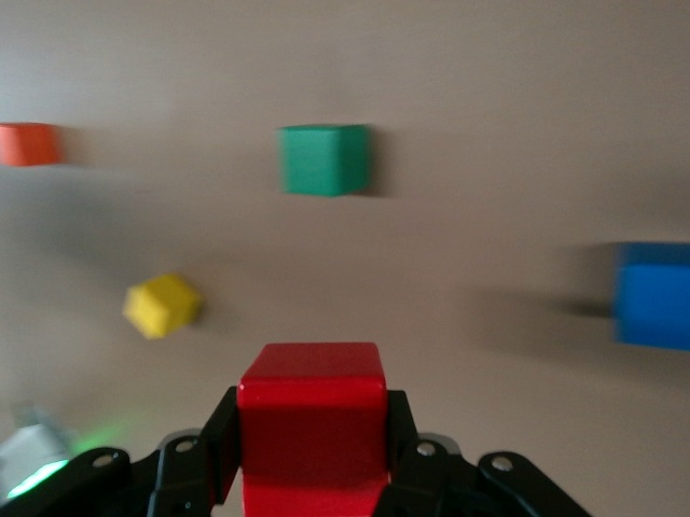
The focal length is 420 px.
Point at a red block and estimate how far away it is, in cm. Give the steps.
Pixel: (27, 142)
Endpoints: (30, 123), (30, 165)
Span in pixels = 165 − 123 = 42 px
True span ≈ 5.2 cm
Distance from the camera = focal length × true span ÷ span in pixels = 420 × 5.2 ÷ 42 = 52.0 cm
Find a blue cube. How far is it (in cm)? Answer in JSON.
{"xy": [652, 291], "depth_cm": 22.0}
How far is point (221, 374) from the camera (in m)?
0.51
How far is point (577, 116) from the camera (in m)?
0.25
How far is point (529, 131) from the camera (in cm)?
26.9
